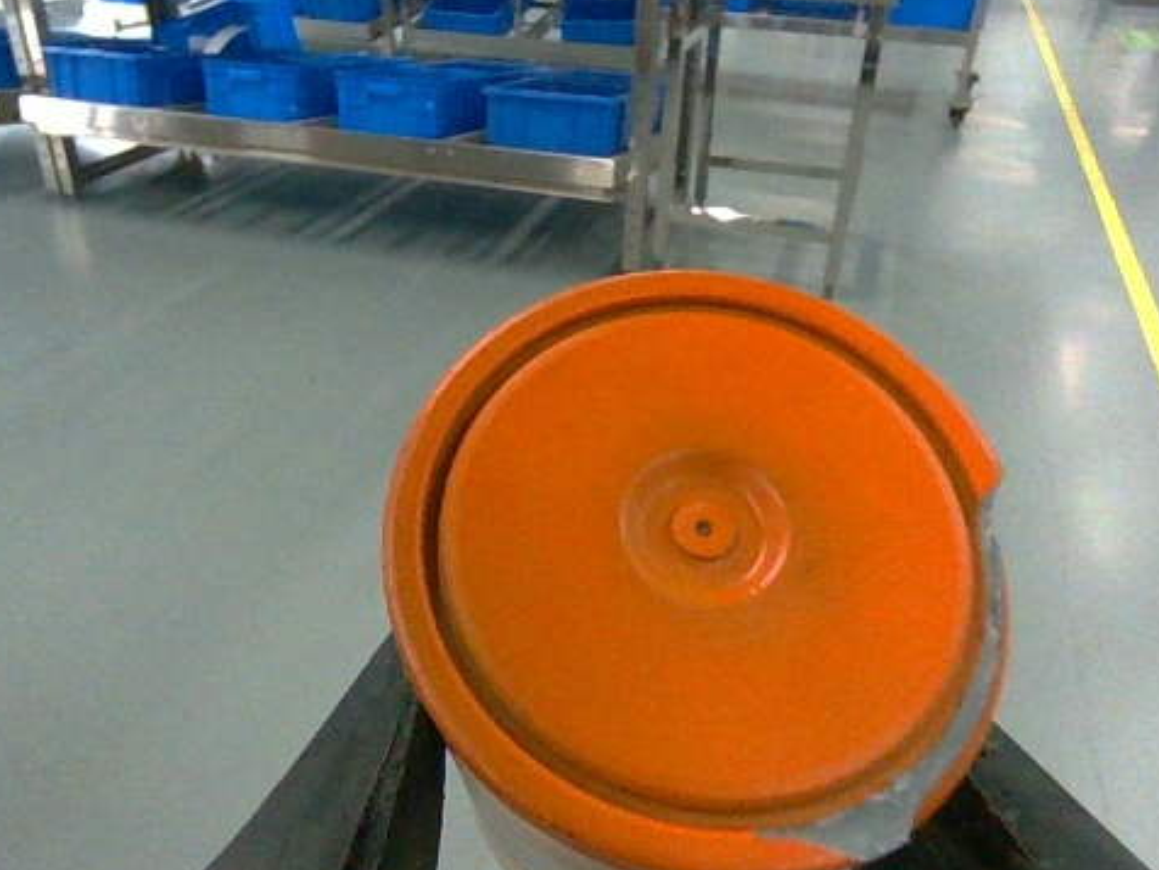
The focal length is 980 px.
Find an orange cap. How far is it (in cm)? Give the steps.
Pixel: (685, 566)
Opposite edges: (434, 396), (942, 735)
Size in the image = sqrt((942 - 434)^2 + (735 - 396)^2) = 611 px
Actual size ≈ 4.1 cm
Depth = focal length * actual size / size in the image = 980 * 4.1 / 611 = 6.6 cm
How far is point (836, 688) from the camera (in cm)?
6.4
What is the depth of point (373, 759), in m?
0.068
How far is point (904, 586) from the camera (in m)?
0.066
